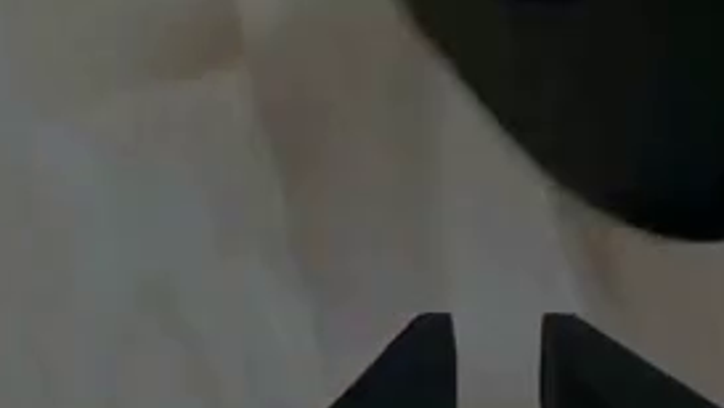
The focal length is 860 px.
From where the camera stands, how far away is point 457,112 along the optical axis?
148 millimetres

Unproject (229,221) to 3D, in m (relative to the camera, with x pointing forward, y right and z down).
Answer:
(0.149, -0.022, 0.003)

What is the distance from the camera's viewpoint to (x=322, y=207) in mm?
147

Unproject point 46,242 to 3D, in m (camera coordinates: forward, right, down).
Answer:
(0.152, -0.054, 0.007)

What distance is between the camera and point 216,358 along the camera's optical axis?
14.2 centimetres

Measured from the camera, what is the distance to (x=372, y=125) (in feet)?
0.491

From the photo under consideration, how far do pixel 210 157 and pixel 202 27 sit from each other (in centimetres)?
2.5

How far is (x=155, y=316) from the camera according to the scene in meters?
0.146

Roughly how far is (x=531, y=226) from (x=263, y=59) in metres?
0.056

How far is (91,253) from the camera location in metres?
0.151

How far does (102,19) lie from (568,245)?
9.4cm

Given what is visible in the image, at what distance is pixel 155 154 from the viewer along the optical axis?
6.06 inches

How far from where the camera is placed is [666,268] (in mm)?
136

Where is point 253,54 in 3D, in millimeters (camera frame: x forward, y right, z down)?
(157, -19, -27)

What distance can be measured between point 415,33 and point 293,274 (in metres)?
0.048

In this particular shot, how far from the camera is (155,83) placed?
0.517ft

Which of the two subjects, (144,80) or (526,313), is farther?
(144,80)

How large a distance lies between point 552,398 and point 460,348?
4.3 centimetres
